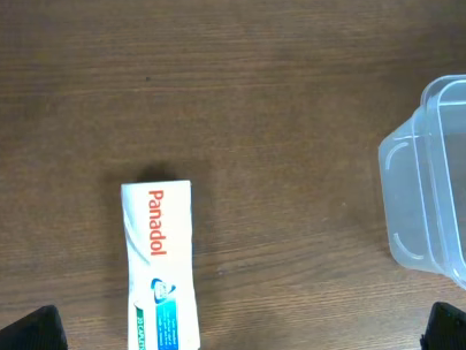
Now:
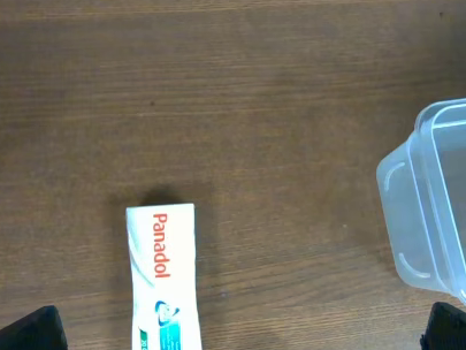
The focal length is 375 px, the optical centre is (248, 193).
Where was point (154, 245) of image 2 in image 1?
[150, 222]
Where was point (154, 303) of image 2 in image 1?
[150, 280]
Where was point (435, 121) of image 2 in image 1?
[441, 98]
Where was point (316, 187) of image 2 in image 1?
[315, 165]
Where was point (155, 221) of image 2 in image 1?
[151, 198]
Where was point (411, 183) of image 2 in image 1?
[412, 160]
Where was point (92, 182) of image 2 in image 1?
[87, 159]
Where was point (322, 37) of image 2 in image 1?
[323, 11]
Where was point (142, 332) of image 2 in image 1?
[138, 309]
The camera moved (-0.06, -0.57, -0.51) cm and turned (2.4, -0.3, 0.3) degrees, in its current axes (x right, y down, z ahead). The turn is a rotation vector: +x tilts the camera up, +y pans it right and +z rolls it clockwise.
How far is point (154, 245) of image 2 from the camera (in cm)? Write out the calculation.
In image 1: (150, 222)
Lens distortion: small
Corrected for the turn = (150, 222) rotated by (-2.4, 0.3, -0.3) degrees = (152, 238)
Disparity in y = 238 - 245 = -7 px, too small to triangulate
Estimated depth: about 27.3 cm
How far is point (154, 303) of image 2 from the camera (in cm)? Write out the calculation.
In image 1: (150, 280)
Lens distortion: small
Corrected for the turn = (150, 280) rotated by (-2.4, 0.3, -0.3) degrees = (152, 297)
Disparity in y = 297 - 303 = -6 px, too small to triangulate
Estimated depth: about 26.4 cm
